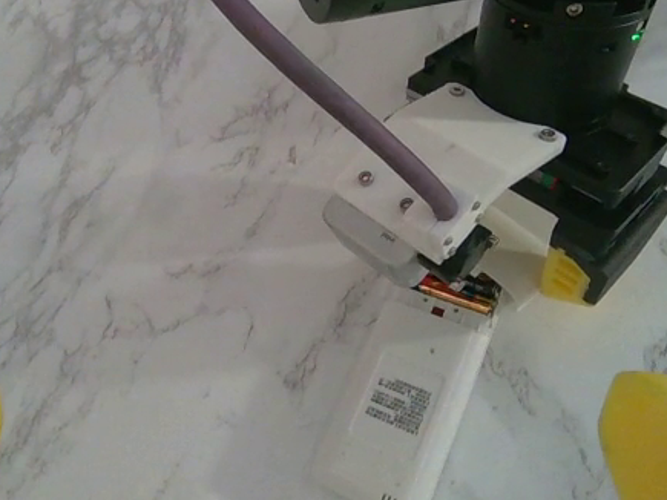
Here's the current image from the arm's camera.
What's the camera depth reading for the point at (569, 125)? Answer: 22.5 cm
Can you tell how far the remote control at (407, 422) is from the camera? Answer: 28.2 cm
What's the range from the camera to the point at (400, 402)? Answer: 28.6 cm
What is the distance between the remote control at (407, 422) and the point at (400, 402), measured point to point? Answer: 0.9 cm
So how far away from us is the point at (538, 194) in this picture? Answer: 23.7 cm
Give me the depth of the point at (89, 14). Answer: 50.7 cm
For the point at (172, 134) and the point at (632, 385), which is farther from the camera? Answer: The point at (172, 134)
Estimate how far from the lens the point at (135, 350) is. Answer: 35.0 cm
